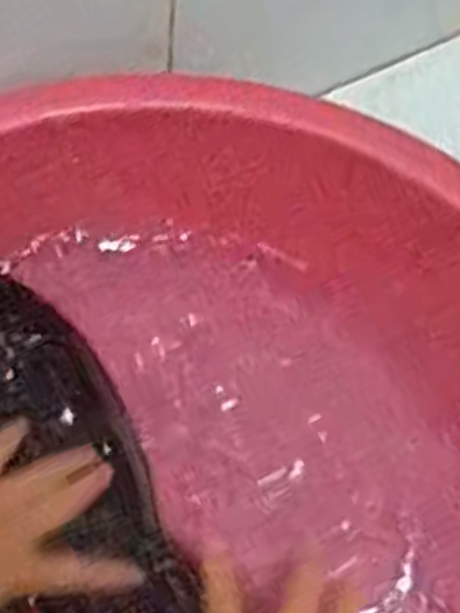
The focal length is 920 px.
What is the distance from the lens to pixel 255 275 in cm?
63.1

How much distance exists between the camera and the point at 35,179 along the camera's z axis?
600 mm

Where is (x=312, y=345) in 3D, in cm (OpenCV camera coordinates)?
(5.4, 2.6, 61.5)

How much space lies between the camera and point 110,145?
0.602m

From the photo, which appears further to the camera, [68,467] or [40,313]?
[40,313]

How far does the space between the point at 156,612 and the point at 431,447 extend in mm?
195

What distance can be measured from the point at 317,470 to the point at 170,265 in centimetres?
17.1

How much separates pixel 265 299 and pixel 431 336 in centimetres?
10.9

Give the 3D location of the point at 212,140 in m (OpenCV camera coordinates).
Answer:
(-0.012, -0.107, 0.609)

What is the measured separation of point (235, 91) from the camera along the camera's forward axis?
0.601 meters

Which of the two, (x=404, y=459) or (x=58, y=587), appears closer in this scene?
(x=58, y=587)

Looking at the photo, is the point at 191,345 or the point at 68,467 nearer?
the point at 68,467

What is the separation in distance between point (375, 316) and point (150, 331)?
0.147 m

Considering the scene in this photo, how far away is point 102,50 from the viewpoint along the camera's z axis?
60.9 centimetres

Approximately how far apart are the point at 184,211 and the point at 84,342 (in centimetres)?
11.2

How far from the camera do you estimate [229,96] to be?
600 millimetres

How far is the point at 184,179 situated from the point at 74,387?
0.156 metres

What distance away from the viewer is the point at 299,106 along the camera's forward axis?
23.84 inches

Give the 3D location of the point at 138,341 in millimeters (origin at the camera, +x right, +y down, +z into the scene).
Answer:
(-61, 23, 615)

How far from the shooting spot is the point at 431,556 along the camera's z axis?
547 mm

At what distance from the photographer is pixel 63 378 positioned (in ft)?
1.979
